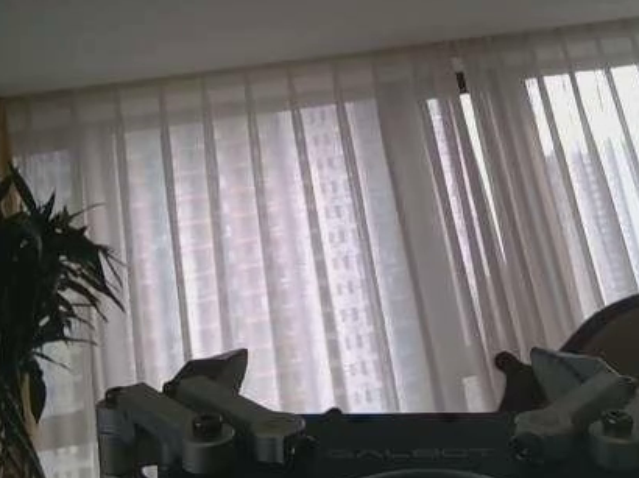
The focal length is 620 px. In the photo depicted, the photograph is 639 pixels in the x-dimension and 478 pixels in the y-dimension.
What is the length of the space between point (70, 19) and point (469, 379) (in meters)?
1.95

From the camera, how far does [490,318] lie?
2.48 metres

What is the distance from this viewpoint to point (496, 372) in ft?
7.91

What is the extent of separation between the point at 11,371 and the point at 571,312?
80.11 inches

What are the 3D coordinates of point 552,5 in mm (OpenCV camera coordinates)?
(940, -943, 2375)

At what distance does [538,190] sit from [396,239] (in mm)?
667

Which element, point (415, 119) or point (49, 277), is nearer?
point (49, 277)

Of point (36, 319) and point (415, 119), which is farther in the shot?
point (415, 119)

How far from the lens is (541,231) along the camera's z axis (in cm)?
256.5

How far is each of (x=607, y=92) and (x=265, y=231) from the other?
5.476ft

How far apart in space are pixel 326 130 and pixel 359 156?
18.4 centimetres

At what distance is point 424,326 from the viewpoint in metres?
2.46

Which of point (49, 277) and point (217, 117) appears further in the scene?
point (217, 117)

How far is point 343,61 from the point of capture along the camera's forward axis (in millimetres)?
2705

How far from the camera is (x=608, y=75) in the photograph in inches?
106.69

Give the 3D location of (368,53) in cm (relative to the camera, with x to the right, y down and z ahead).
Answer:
(22.2, -82.9, 270.0)

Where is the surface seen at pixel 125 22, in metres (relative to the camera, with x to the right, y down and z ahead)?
(-0.658, -0.740, 2.105)

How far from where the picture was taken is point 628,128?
2655 millimetres

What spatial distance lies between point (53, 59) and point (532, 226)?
6.580 ft

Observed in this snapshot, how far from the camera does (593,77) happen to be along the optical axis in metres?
2.71

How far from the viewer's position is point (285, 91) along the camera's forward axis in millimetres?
2683
